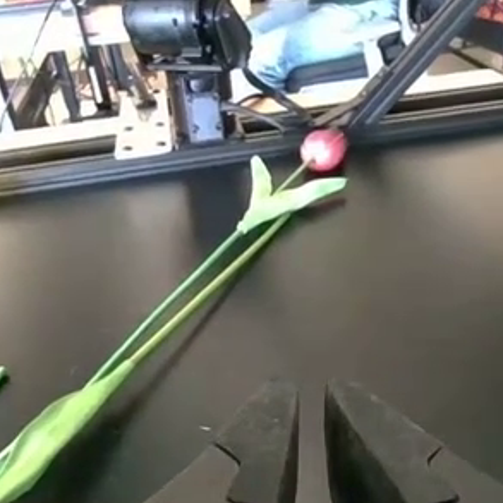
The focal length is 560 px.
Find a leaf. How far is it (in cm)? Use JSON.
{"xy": [289, 199], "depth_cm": 40.5}
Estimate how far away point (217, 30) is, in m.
0.427
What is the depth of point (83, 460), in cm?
24.8
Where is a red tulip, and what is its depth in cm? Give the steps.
Location: (323, 146)
Edge pixels: (301, 151), (344, 151)
Span in the image = 344 - 301 = 43 px
Actual span ~ 3.5 cm
Distance from the camera = focal length * actual span / span in the image = 560 * 3.5 / 43 = 45.6 cm
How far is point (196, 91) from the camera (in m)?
0.470
